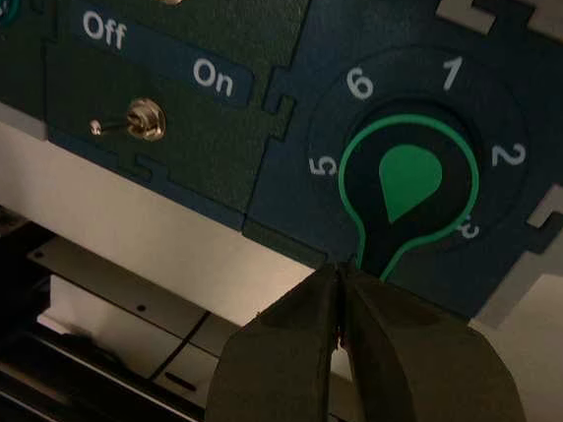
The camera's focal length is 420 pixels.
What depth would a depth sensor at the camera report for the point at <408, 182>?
12.1 cm
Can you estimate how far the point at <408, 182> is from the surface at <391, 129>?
1.7 cm
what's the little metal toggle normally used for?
turning something on or off
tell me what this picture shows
a gripper is close to a dark panel that has a green-edged dial with numbers around it and a small metal toggle switch off to the left.
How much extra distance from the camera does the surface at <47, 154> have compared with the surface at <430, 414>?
25.5 cm
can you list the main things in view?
a numbered dial, a toggle switch, panels, gripper fingers
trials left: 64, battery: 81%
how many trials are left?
64 trials
